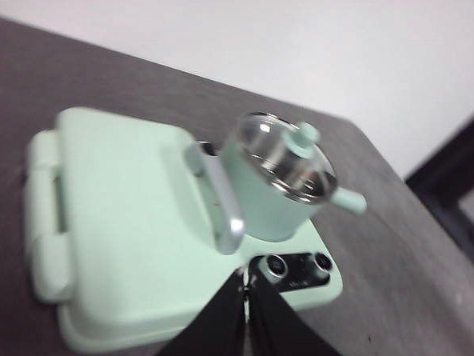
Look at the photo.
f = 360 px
Query: How much left-right adjustment before the fingers are lined up with the lid near <282, 150>, in mm? Tell me briefly.
Result: Something like 44 mm right.
Query: Would the gripper still be short of the lid near <282, 150> after advancing 200 mm in the direction it points? Return a boolean.
Result: true
